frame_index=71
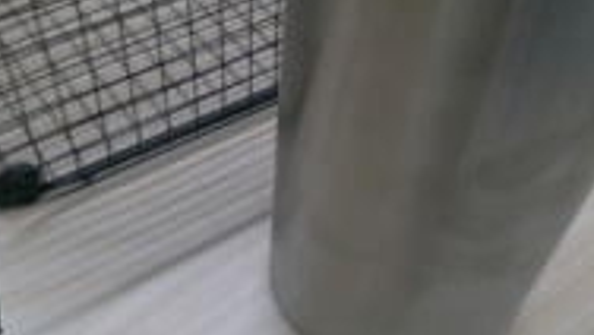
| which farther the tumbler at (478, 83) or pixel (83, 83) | pixel (83, 83) |
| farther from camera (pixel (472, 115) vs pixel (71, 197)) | pixel (71, 197) |
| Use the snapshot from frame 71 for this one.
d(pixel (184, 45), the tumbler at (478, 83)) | 9in |
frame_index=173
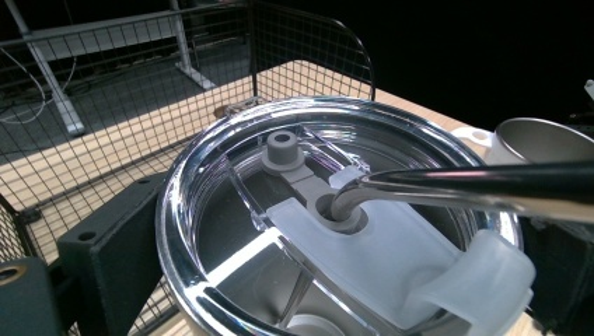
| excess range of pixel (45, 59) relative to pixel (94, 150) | 45in |
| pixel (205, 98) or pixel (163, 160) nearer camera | pixel (163, 160) |
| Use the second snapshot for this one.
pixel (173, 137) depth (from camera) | 17in |
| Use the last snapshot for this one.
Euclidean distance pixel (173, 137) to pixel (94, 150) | 4in |
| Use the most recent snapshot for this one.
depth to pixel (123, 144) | 16in |
